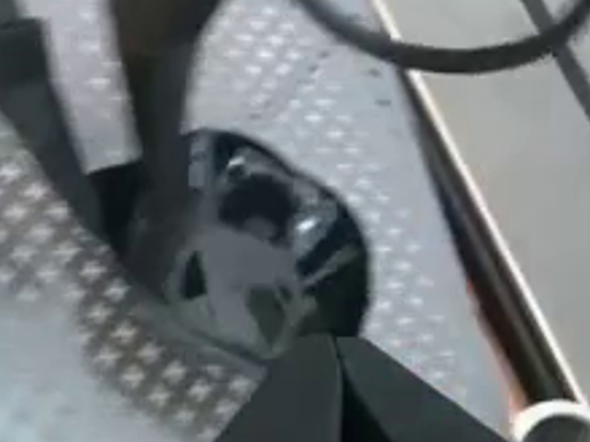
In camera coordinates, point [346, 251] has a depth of 0.347 m.
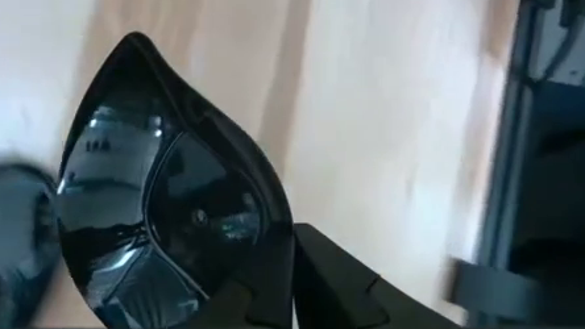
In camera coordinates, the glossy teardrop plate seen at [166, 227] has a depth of 0.119 m.
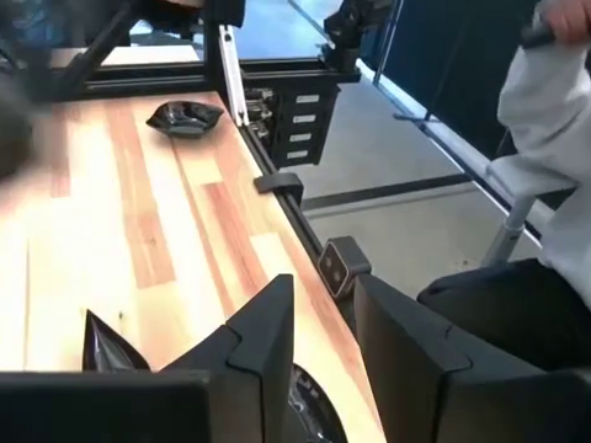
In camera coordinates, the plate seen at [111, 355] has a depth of 0.314 m.
